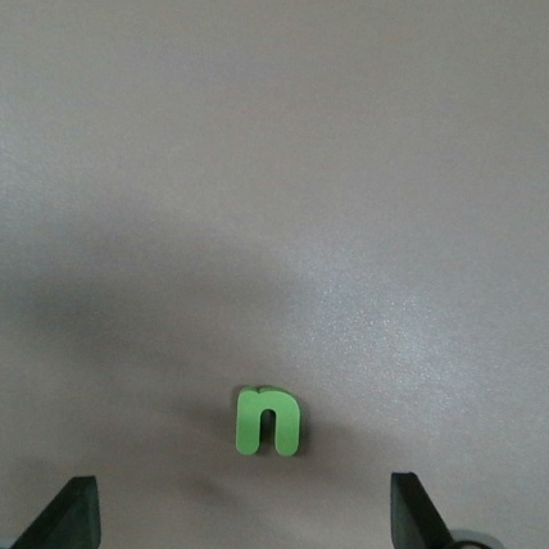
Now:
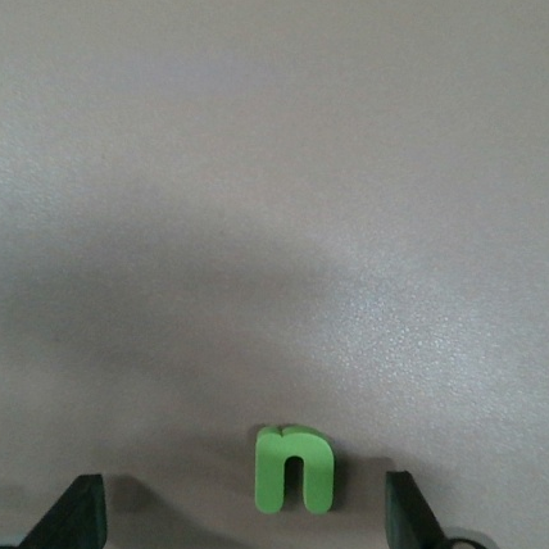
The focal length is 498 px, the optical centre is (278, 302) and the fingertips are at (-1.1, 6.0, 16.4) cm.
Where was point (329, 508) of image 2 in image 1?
[295, 452]
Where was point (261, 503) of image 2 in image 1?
[240, 446]
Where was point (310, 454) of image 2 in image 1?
[281, 408]
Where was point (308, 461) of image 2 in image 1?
[279, 413]
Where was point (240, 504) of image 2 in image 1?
[224, 448]
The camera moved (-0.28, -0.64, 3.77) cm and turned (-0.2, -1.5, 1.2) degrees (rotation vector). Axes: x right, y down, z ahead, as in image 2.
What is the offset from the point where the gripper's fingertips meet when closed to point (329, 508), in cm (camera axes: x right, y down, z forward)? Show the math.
Match in image 1: (295, 452)
Lens distortion: small
Corrected for the turn = (295, 452) rotated by (0.2, 1.5, -1.2) degrees = (311, 450)
Shift in y = 450 - 508 = -58 px
Pixels from centre = 450 - 302 = 148 px
Depth = (focal length * move down - pixels from centre * move ahead) / shift = (498 * (-0.64) - 148 * 3.77) / (-58) = (-318.72 - 557.96) / (-58) = -876.68 / (-58) = 15.1 cm
Right of the camera = (x - centre x) * depth / focal length = (329 - 278) * 15.1 / 498 = 1.5 cm
Down from the camera = (y - centre y) * depth / focal length = (508 - 302) * 15.1 / 498 = 6.2 cm
From the fingertips = (right, down, depth) - fingertips = (1.5, 6.2, 15.1) - (-1.1, 6.0, 16.4) = (2.6, 0.2, -1.3) cm
Would closing now pinch that exact spot? maybe
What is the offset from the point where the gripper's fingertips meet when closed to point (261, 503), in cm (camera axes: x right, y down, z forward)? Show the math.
Match in image 1: (240, 446)
Lens distortion: small
Corrected for the turn = (240, 446) rotated by (0.2, 1.5, -1.2) degrees = (256, 445)
Shift in y = 445 - 503 = -58 px
Pixels from centre = 445 - 302 = 143 px
Depth = (focal length * move down - pixels from centre * move ahead) / shift = (498 * (-0.64) - 143 * 3.77) / (-58) = (-318.72 - 539.11) / (-58) = -857.83 / (-58) = 14.8 cm
Right of the camera = (x - centre x) * depth / focal length = (261 - 278) * 14.8 / 498 = -0.5 cm
Down from the camera = (y - centre y) * depth / focal length = (503 - 302) * 14.8 / 498 = 6.0 cm
From the fingertips = (right, down, depth) - fingertips = (-0.5, 6.0, 14.8) - (-1.1, 6.0, 16.4) = (0.6, 0.0, -1.6) cm
Would closing now pinch that exact spot? yes
